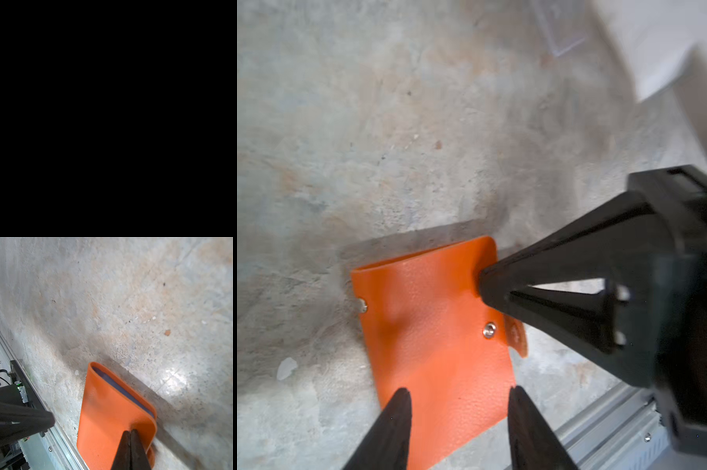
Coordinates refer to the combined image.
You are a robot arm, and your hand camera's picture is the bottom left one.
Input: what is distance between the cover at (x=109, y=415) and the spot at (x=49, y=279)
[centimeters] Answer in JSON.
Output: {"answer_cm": 15.9}
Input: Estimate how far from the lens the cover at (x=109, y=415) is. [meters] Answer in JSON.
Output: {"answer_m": 0.104}
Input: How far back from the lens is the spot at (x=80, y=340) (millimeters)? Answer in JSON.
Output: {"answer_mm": 144}
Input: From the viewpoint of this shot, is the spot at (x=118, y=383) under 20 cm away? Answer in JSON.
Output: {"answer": true}
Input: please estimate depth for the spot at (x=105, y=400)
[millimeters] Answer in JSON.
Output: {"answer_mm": 105}
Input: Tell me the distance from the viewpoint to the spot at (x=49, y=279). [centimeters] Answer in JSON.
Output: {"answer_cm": 16.8}
